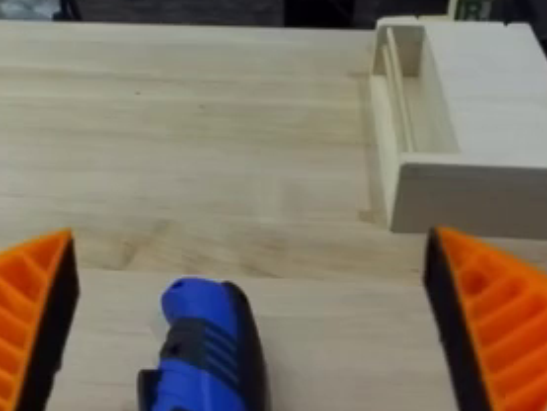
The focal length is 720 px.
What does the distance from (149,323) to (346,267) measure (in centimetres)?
11.5

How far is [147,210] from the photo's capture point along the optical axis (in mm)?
445

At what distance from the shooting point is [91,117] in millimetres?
524

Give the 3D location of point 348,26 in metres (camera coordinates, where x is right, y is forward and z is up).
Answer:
(0.162, 1.591, 0.392)

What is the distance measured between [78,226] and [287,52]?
0.263 m

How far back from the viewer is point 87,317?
14.76 inches

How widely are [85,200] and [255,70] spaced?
201 mm

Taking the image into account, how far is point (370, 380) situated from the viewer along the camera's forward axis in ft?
1.149

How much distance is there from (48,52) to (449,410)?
1.443 feet

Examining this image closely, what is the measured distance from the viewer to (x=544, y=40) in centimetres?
53.2

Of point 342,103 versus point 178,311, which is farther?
point 342,103

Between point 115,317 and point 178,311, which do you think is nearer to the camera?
point 178,311

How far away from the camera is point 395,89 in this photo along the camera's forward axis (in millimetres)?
520

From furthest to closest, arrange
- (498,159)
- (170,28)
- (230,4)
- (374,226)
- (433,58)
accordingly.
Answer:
1. (230,4)
2. (170,28)
3. (433,58)
4. (374,226)
5. (498,159)

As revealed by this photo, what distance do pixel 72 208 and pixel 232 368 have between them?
0.186 meters

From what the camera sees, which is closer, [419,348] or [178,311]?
[178,311]

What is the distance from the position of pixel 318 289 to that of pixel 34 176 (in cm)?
20.5

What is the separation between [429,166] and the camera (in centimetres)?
40.8

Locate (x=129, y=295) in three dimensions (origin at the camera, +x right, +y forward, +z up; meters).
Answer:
(-0.079, 0.389, -0.049)

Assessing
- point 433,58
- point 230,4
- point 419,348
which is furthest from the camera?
point 230,4

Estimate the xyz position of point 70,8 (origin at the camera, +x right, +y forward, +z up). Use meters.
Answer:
(-0.646, 2.260, 0.624)

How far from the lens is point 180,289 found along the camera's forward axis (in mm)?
346

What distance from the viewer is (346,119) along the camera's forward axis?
1.739ft
